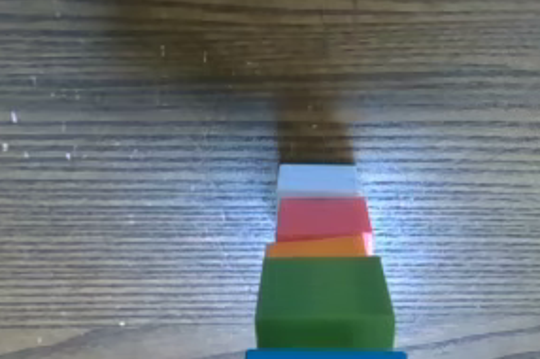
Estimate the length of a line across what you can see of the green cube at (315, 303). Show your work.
Actual size: about 2.6 cm
Opposite edges: (257, 303), (389, 303)
Size in pixels = 389 - 257 = 132 px
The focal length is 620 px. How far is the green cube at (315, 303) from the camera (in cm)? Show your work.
Distance from the camera = focal length * actual size / size in pixels = 620 * 2.6 / 132 = 12.2 cm
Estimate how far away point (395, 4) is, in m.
0.187
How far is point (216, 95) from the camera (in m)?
0.197
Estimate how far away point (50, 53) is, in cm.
19.1
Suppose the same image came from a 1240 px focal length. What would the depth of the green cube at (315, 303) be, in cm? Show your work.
Distance from the camera = focal length * actual size / size in pixels = 1240 * 2.6 / 132 = 24.4 cm
